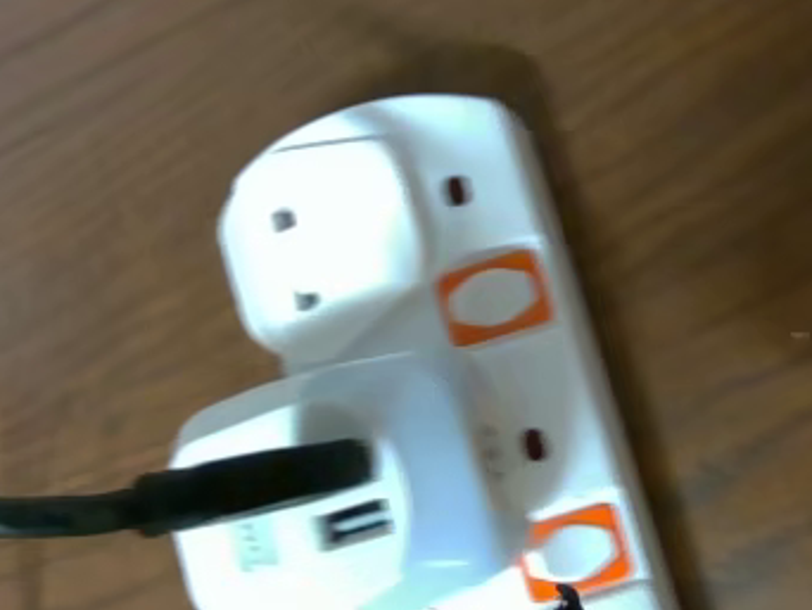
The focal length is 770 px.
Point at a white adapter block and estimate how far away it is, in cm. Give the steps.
Pixel: (390, 236)
Edge pixels: (188, 578), (623, 442)
Apparent size = √((623 - 188)² + (578 - 442)²) = 456 px
Physical size ≈ 8.8 cm
Depth = focal length × physical size / apparent size = 770 × 8.8 / 456 = 14.9 cm
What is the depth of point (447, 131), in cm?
15.9
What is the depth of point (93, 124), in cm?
22.2
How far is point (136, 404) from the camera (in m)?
0.221
